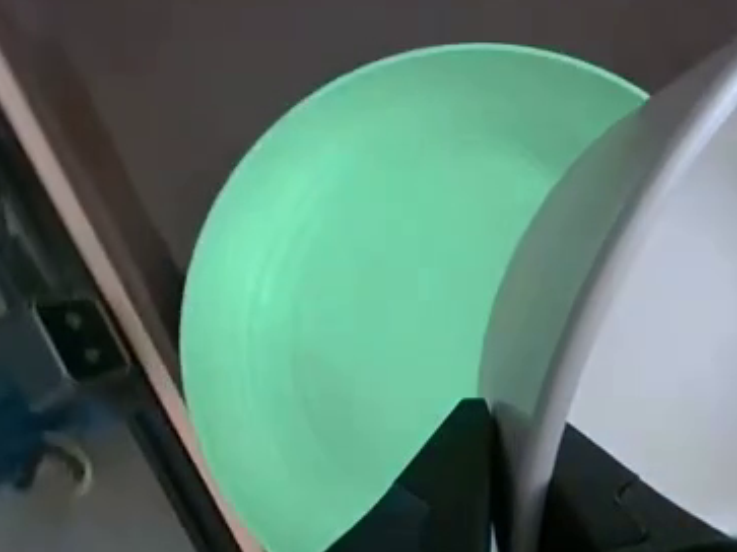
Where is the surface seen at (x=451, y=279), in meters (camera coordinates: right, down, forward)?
(0.039, 0.002, 0.298)

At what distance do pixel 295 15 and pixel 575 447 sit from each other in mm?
289

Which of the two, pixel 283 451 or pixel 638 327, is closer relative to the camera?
pixel 638 327

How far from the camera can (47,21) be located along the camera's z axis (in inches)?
13.63

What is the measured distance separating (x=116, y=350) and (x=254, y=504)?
9.9cm

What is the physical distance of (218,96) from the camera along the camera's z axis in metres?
0.33

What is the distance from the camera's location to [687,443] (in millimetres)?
125

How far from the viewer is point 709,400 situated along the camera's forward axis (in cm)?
12.5

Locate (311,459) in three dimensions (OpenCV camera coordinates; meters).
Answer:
(-0.026, 0.085, 0.304)

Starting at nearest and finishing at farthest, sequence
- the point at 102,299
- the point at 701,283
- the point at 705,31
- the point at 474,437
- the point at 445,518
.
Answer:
the point at 445,518 → the point at 474,437 → the point at 701,283 → the point at 705,31 → the point at 102,299

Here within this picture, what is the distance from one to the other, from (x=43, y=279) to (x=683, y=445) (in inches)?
12.29

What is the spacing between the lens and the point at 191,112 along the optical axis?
1.087ft

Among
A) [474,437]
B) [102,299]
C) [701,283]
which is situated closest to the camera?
[474,437]

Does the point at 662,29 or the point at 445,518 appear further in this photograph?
the point at 662,29

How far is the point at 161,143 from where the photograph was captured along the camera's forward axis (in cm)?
33.4

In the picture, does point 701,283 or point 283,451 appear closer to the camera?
point 701,283

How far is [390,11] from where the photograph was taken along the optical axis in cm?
31.2

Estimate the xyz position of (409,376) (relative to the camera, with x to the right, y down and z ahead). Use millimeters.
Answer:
(19, 46, 301)

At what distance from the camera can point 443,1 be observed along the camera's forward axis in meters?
0.31

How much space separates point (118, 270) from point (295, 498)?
0.14 m

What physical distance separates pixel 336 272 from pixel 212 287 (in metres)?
0.06

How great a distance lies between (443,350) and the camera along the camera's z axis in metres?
0.30

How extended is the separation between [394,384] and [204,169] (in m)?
0.14
